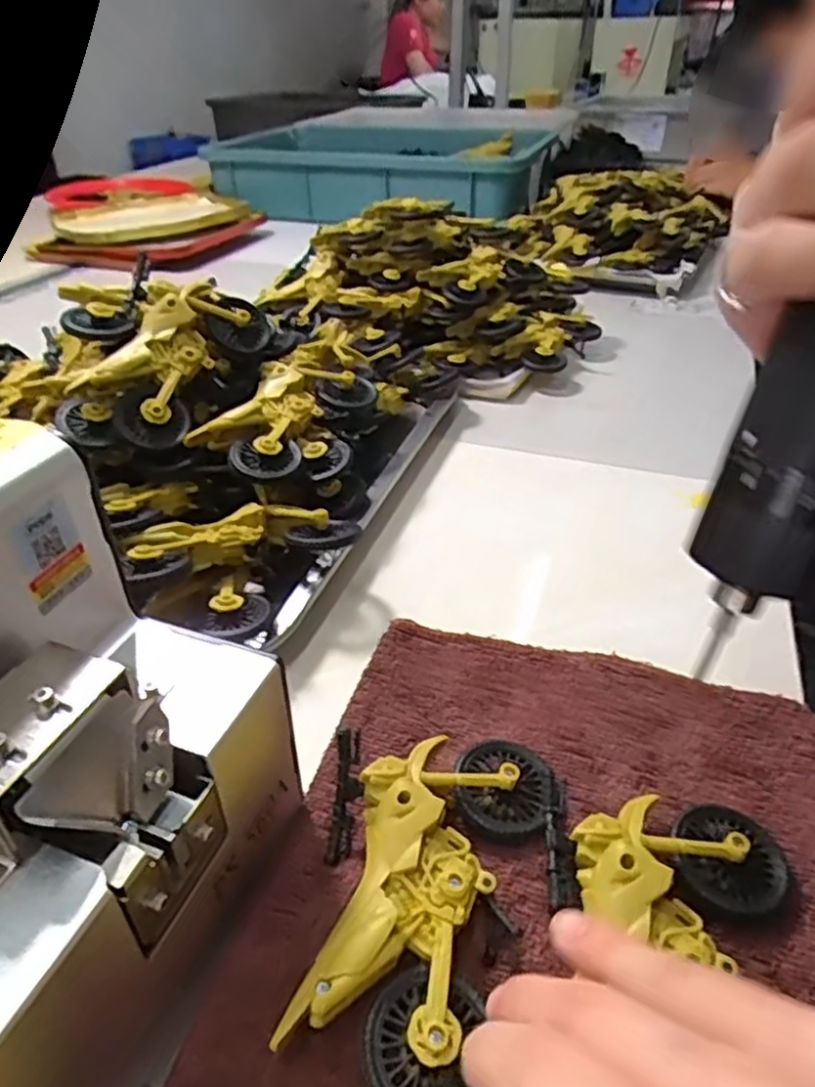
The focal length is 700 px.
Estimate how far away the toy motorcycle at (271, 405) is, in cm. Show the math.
Edge pixels: (208, 449), (341, 331)
Real size ≈ 10.2 cm
Size in the image = sqrt((341 - 208)^2 + (449 - 331)^2) = 178 px
Depth = focal length * real size / size in the image = 700 * 10.2 / 178 = 40.1 cm
